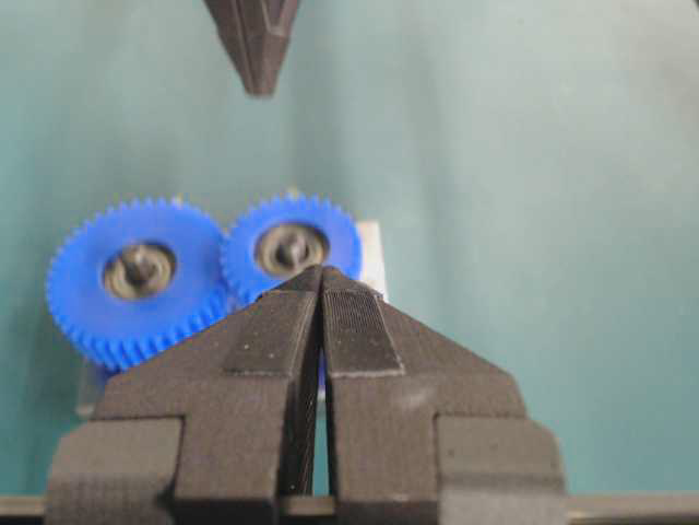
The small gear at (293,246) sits 29 centimeters from the camera.
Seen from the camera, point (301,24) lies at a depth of 50 centimeters.
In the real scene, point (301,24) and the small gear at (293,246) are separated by 27 centimeters, point to point.
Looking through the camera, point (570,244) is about 38 centimeters away.
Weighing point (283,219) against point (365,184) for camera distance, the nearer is point (283,219).
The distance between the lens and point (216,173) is 42 centimeters.
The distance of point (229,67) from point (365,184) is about 14 centimeters.
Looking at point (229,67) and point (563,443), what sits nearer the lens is point (563,443).
